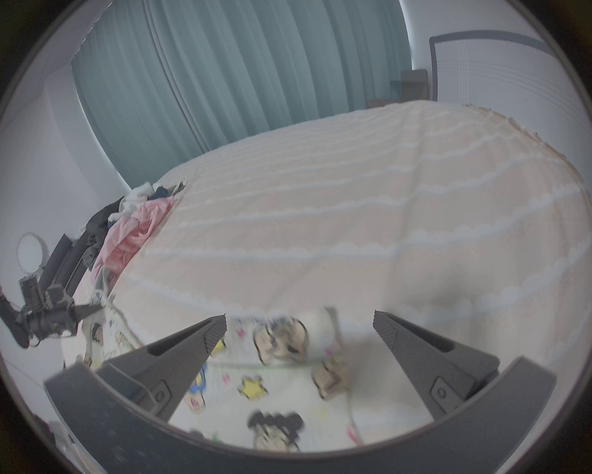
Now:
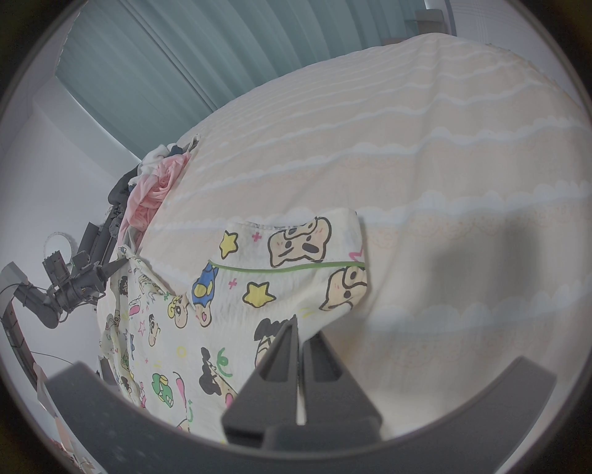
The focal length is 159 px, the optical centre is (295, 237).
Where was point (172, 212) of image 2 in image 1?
[150, 266]
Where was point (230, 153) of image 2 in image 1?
[214, 215]
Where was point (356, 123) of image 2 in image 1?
[338, 211]
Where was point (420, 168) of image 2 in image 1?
[395, 274]
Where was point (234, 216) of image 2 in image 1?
[215, 299]
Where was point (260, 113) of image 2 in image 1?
[248, 173]
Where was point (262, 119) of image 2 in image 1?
[249, 182]
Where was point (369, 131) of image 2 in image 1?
[350, 225]
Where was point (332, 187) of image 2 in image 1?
[313, 288]
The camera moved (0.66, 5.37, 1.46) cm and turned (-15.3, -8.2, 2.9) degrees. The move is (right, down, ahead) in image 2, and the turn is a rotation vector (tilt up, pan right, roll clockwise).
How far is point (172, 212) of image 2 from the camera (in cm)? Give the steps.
Same point in image 1: (150, 266)
Lens distortion: too large to triangulate
Depth ≈ 29.5 cm
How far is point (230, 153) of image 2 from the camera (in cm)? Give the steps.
Same point in image 1: (214, 215)
Lens distortion: too large to triangulate
Depth ≈ 29.2 cm
